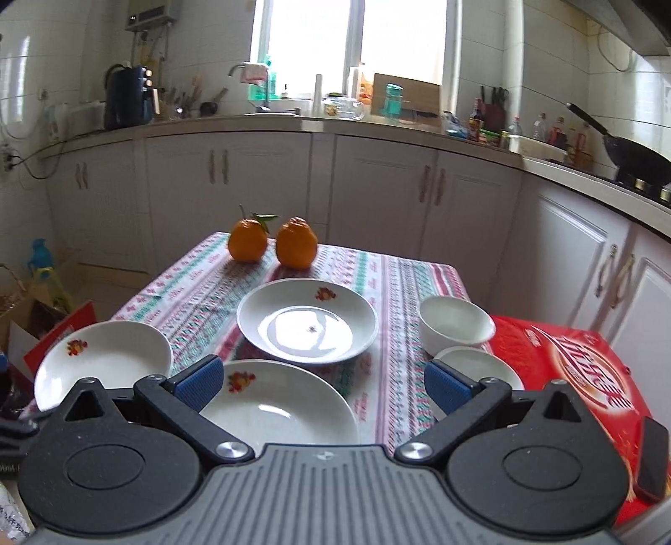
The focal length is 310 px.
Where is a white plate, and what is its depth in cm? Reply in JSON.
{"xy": [301, 320], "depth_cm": 44.0}
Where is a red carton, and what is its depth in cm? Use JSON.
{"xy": [541, 352], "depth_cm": 42.0}
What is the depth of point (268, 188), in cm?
116.7
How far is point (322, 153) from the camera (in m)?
1.079
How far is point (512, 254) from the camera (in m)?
1.099
